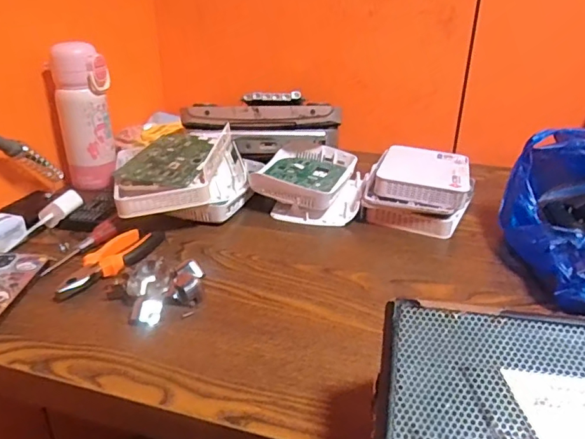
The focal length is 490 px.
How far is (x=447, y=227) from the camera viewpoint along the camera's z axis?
0.650m

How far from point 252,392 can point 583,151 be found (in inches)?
19.34

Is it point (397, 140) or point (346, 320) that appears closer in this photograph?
point (346, 320)

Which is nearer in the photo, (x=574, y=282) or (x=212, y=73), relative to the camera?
(x=574, y=282)

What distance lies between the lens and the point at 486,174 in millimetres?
852

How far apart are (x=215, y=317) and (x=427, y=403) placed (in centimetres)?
26.1

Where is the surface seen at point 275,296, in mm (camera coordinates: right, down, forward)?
(-18, 83, 530)

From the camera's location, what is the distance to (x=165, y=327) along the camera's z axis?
1.569ft

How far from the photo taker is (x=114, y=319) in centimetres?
48.8

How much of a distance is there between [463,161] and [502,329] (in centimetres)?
46.1

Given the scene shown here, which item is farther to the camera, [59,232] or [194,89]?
[194,89]

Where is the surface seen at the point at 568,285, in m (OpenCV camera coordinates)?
(0.278, 0.067, 0.500)

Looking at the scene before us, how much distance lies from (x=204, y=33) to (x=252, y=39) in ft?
0.306

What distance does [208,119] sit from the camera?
0.809m

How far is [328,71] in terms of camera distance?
2.968 feet

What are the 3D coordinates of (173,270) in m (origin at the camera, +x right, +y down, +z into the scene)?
(-0.128, 0.055, 0.533)

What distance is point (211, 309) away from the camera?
506mm

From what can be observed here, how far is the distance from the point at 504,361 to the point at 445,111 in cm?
65.3

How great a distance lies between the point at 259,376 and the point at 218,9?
0.743 meters

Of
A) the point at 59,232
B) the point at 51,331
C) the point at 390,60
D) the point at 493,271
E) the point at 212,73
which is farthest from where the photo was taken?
the point at 212,73

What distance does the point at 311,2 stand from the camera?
0.883 meters

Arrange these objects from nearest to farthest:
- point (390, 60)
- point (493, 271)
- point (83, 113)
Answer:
point (493, 271)
point (83, 113)
point (390, 60)

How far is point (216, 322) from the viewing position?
0.490m
